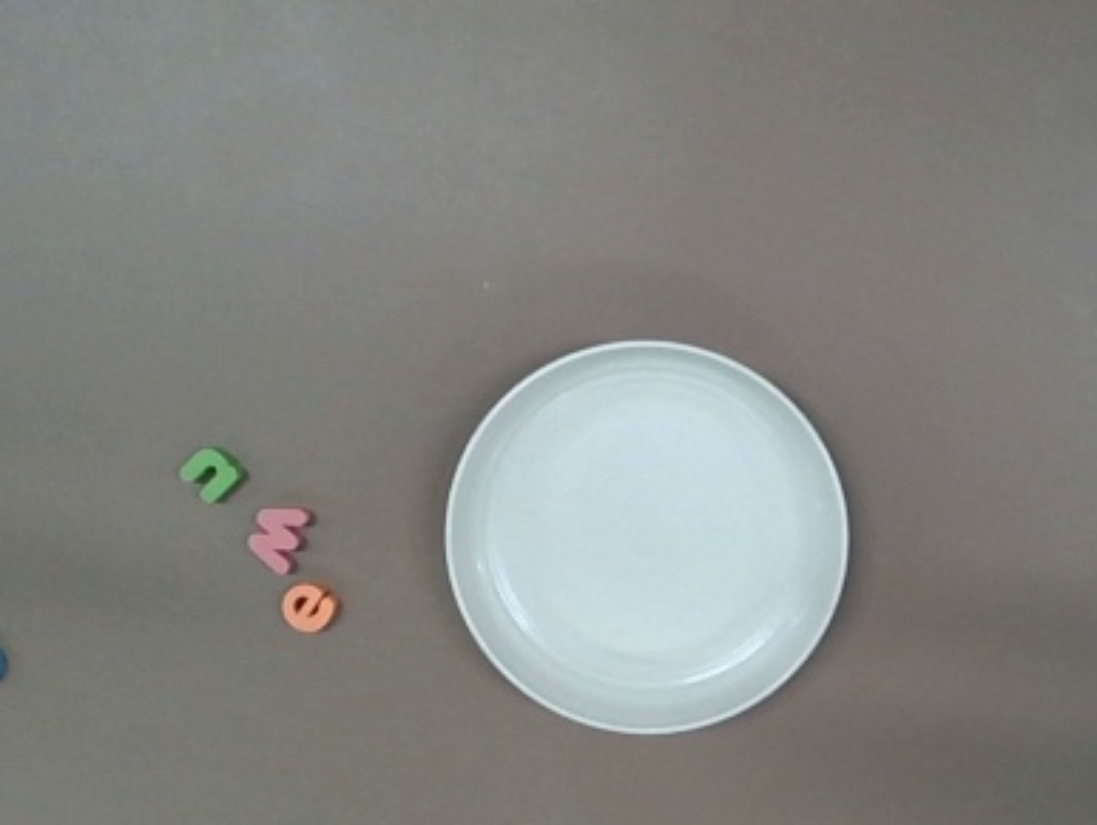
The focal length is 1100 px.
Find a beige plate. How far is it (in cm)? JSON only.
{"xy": [643, 536], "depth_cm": 56.4}
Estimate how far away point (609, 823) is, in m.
0.59
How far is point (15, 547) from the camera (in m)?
0.57
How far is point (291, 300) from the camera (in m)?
0.55
